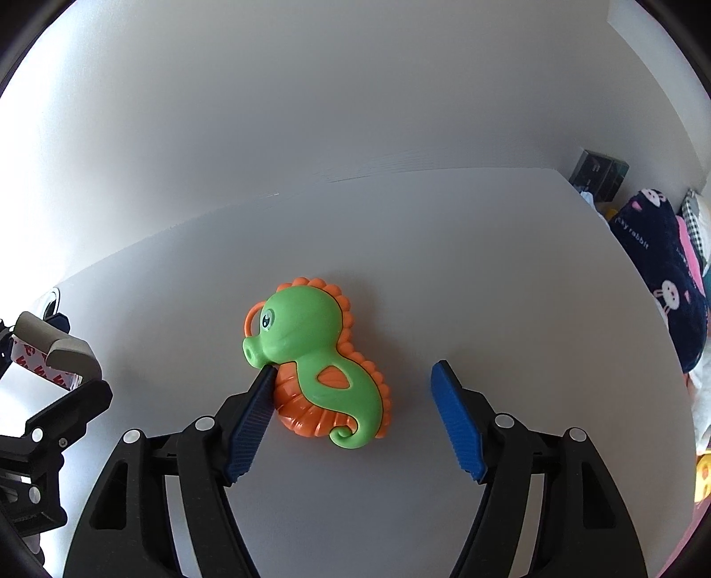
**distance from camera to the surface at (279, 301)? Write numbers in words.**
Eleven centimetres.

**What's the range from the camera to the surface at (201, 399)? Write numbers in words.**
Twelve centimetres.

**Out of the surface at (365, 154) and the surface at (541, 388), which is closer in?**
The surface at (541, 388).

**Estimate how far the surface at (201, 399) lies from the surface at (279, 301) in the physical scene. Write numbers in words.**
Seven centimetres.

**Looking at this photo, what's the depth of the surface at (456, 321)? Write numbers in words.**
Fourteen centimetres.

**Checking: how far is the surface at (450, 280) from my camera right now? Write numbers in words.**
Fifteen centimetres.

